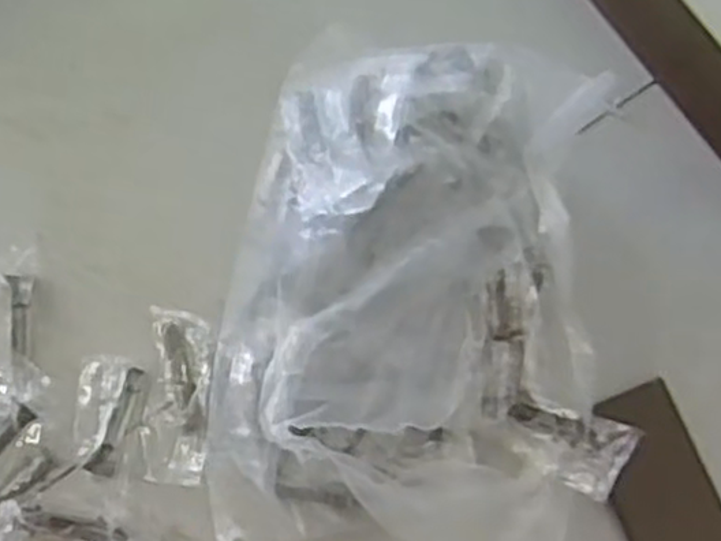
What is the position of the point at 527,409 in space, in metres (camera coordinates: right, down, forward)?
(0.089, 0.074, 0.509)

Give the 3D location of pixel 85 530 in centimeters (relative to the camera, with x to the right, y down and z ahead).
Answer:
(-14.6, 13.8, 49.9)

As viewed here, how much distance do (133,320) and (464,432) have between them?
19.6 cm

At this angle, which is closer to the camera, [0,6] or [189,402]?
[189,402]

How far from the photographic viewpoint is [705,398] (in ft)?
1.788

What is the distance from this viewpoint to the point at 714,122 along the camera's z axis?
574 millimetres

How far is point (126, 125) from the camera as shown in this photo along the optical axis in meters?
0.572

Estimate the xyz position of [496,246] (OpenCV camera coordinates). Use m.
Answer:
(0.073, -0.013, 0.512)

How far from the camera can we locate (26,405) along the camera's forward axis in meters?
0.512

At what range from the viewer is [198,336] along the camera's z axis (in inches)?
20.73

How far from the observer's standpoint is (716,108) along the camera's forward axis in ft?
1.877

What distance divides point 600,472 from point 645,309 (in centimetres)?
10.9

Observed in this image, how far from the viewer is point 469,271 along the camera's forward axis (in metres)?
0.511

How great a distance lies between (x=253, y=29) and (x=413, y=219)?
6.85 inches

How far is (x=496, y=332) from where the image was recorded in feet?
1.679

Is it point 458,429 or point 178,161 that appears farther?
point 178,161

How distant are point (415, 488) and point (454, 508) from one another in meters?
0.024

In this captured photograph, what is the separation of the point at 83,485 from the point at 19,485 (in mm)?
34

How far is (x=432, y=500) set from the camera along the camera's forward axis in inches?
19.58

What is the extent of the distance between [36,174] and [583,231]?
1.071 feet

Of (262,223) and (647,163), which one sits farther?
(647,163)
